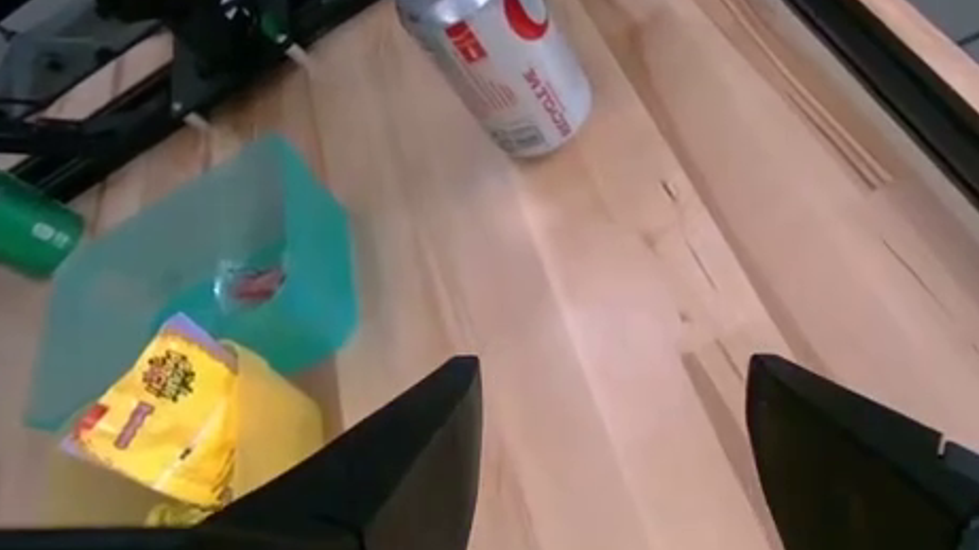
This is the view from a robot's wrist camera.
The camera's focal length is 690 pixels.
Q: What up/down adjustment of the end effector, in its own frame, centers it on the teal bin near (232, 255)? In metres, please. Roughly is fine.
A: down by 0.10 metres
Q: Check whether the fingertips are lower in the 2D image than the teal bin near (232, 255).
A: yep
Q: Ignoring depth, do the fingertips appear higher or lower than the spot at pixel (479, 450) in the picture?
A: higher
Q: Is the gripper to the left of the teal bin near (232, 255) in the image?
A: nope
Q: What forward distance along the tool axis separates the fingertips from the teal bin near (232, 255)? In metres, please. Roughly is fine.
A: 0.35 metres
